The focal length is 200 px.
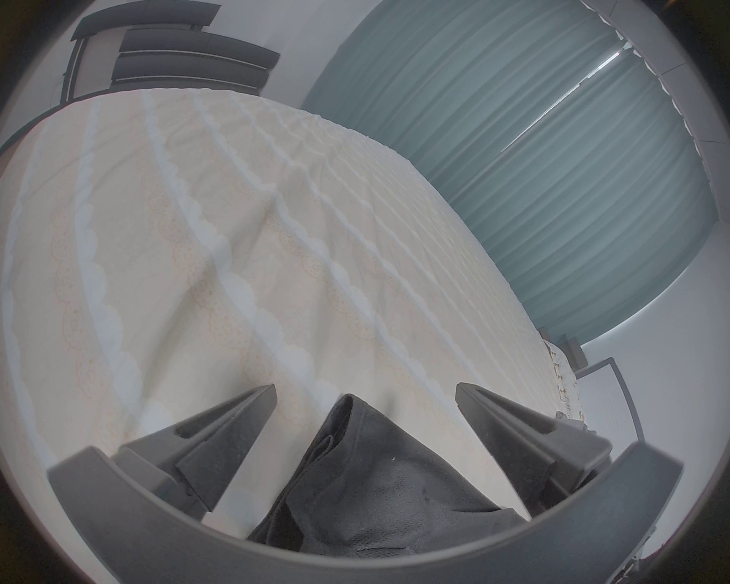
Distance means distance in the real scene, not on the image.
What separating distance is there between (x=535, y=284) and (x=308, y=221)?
1.661 meters

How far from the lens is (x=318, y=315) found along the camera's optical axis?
0.441 ft

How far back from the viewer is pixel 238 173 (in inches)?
5.84

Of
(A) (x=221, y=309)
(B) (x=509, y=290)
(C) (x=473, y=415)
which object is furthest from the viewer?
(B) (x=509, y=290)

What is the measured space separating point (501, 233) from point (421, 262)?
1300 millimetres

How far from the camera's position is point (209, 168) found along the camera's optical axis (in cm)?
13.1

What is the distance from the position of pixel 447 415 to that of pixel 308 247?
0.654 ft

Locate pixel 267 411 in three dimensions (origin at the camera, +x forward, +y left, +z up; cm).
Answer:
(8.1, 4.7, -5.8)

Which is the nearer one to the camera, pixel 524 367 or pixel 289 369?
pixel 289 369

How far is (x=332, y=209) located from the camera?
8.39 inches

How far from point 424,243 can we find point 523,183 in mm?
1283

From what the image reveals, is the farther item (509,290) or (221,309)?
(509,290)

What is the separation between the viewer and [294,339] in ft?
0.378

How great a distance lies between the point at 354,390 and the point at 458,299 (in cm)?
25.9

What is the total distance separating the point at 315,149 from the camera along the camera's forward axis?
27.9 cm

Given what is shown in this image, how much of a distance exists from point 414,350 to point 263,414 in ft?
0.456

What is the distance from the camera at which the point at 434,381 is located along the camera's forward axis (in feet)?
0.571

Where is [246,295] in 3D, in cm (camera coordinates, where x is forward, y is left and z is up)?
(10.9, 7.1, -0.2)

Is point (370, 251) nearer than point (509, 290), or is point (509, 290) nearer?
point (370, 251)

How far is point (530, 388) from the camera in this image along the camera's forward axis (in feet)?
1.230

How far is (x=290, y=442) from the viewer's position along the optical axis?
0.276 ft

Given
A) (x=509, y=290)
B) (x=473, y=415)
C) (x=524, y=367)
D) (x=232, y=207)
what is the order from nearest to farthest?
(x=473, y=415) < (x=232, y=207) < (x=524, y=367) < (x=509, y=290)

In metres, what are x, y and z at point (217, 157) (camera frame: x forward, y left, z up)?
(0.141, 0.143, 0.131)
